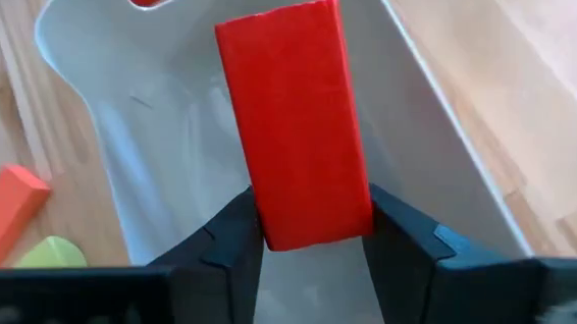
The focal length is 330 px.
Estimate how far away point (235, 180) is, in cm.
19.6
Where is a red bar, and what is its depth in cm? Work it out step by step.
Position in the image: (294, 121)
Edges: (275, 9), (323, 242)
Size in pixels = √((323 − 275)² + (242 − 9)²) = 238 px
Actual size ≈ 5.8 cm
Depth = focal length × actual size ÷ size in pixels = 330 × 5.8 ÷ 238 = 8.0 cm
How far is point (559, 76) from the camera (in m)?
0.18
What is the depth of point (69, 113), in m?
0.23
